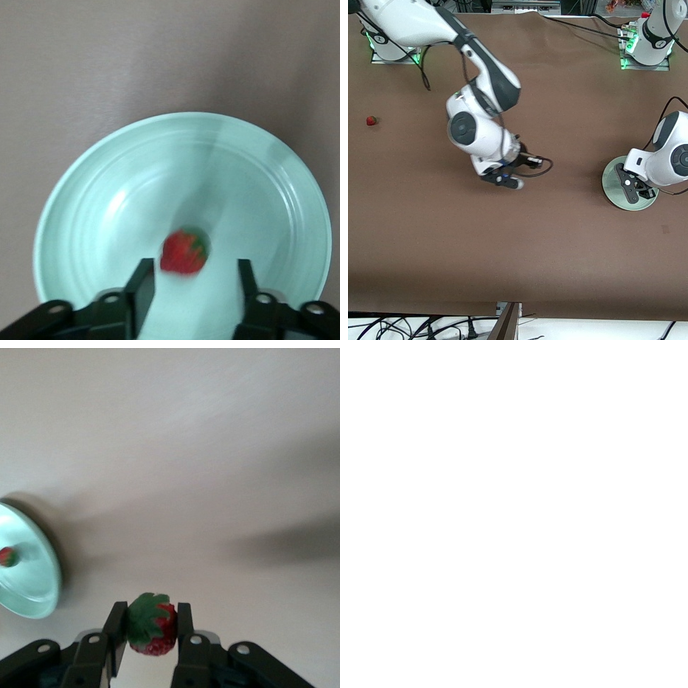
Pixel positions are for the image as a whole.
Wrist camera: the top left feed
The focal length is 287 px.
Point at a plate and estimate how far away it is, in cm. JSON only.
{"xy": [240, 200], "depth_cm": 20.8}
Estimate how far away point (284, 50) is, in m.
0.202
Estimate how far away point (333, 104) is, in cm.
21.3
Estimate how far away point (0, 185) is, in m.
0.189
